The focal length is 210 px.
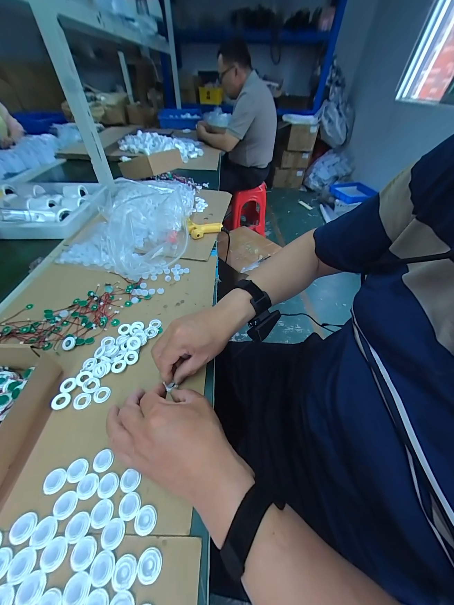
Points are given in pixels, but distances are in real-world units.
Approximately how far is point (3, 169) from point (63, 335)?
110.0 cm

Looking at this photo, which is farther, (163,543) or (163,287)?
(163,287)

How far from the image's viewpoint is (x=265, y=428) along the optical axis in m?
0.405

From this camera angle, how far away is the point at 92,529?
221mm

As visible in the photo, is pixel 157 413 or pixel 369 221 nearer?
pixel 157 413

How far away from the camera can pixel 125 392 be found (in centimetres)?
32.1

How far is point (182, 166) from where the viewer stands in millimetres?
1108

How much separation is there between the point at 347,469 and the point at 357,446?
0.144 ft

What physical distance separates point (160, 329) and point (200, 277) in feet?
0.562

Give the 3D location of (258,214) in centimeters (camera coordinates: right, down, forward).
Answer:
(32.1, -90.4, 213.8)

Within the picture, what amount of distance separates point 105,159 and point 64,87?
18.0 centimetres

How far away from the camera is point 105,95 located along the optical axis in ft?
5.433

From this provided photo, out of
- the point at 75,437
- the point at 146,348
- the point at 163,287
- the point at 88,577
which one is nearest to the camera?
the point at 88,577

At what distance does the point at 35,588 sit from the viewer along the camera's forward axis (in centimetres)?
19.4

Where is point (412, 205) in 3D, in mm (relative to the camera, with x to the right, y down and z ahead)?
(222, -117, 249)

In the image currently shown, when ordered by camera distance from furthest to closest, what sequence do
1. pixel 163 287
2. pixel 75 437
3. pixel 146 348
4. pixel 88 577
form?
pixel 163 287 → pixel 146 348 → pixel 75 437 → pixel 88 577

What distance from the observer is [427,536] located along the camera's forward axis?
0.194 metres

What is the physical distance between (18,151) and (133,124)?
3.963ft

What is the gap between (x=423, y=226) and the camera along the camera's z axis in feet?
0.775

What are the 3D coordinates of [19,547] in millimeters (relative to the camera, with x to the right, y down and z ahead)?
(-210, 247, 210)

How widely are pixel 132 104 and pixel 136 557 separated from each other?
2798 millimetres

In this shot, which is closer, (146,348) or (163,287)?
(146,348)

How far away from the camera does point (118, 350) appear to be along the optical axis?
1.174 ft
